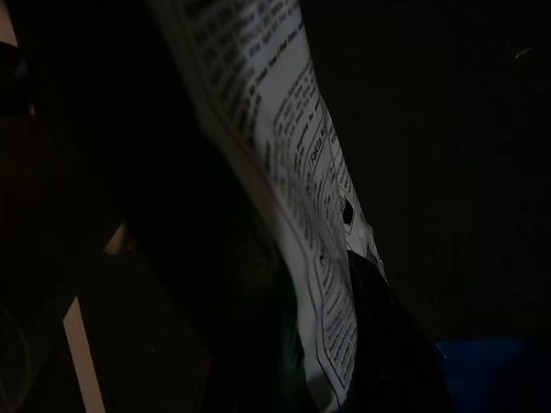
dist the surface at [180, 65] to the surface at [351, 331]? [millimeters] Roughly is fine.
54 mm
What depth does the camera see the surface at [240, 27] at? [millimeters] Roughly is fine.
53 mm
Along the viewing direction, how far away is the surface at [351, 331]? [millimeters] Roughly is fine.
69 mm
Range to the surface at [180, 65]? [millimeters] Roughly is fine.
47 mm
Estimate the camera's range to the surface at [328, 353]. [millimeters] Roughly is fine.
63 mm
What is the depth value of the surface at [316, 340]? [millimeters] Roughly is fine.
61 mm
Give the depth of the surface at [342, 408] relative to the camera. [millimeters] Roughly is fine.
65 mm
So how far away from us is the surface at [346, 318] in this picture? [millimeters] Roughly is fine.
67 mm
